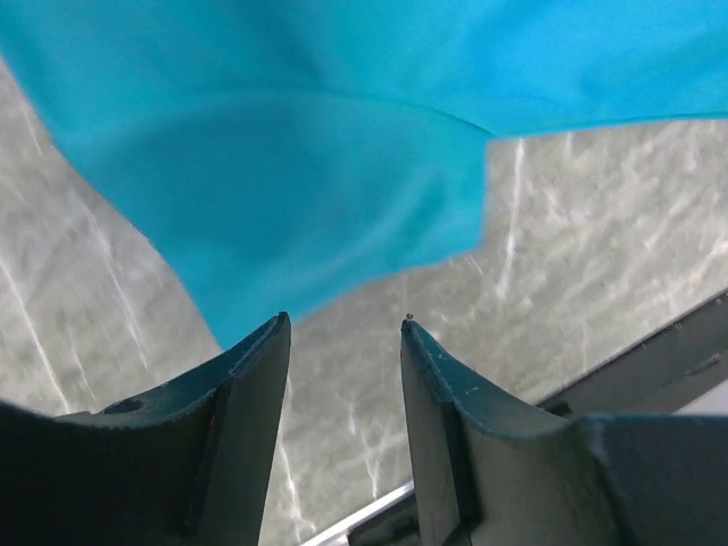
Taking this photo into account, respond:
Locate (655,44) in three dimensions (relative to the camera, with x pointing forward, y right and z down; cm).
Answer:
(21.6, 14.4, -11.3)

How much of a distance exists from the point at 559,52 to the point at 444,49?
0.059 m

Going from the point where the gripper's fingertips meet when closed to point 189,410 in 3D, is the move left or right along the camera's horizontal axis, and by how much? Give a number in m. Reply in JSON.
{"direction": "left", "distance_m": 0.022}

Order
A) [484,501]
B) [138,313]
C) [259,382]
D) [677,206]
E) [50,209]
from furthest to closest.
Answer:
[677,206] > [138,313] > [50,209] > [259,382] > [484,501]

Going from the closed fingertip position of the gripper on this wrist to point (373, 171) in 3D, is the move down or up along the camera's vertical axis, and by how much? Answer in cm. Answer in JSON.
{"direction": "up", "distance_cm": 6.4}

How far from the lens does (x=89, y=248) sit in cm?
17.7

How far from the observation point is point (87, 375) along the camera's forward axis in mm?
202

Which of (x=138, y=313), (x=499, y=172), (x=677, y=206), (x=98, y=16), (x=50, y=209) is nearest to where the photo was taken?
(x=98, y=16)

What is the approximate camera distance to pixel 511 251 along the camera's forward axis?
0.835ft

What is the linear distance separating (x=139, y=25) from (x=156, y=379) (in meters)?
0.153

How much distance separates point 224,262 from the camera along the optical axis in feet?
0.649

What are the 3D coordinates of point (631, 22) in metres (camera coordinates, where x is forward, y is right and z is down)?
(0.206, 0.126, -0.119)

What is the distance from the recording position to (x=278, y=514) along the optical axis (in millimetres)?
298

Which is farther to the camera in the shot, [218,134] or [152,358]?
[152,358]

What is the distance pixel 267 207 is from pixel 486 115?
109mm

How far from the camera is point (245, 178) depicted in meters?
0.183

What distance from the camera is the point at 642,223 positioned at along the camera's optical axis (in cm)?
28.1

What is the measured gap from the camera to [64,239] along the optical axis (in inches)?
6.77

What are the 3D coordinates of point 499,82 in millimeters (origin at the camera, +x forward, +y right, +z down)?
(201, 62, -88)

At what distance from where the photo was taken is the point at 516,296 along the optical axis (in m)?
0.274

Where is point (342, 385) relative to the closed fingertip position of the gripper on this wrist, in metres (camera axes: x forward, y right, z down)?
(0.111, -0.005, 0.046)

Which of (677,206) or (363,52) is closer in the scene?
(363,52)

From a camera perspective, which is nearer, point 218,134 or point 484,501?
point 484,501

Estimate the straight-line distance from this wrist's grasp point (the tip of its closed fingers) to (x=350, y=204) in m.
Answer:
0.073

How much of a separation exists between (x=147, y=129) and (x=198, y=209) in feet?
0.117

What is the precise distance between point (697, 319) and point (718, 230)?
8.3 cm

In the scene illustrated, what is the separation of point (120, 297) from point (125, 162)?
5.9 centimetres
